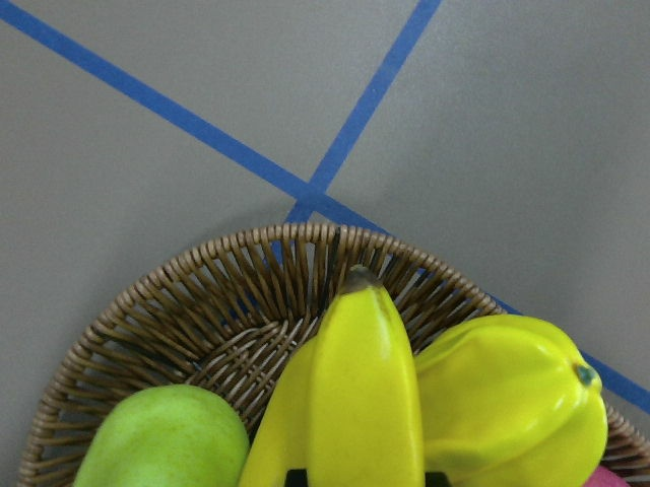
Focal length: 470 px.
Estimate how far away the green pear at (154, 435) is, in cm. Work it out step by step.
True size ~ 5.7 cm
Edges: (95, 435), (246, 435)
Apparent size = 246 - 95 = 151 px
Depth = focal length * true size / apparent size = 470 * 5.7 / 151 = 17.7 cm
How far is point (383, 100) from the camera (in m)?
0.25
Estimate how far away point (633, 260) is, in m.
0.25
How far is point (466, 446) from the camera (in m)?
0.15
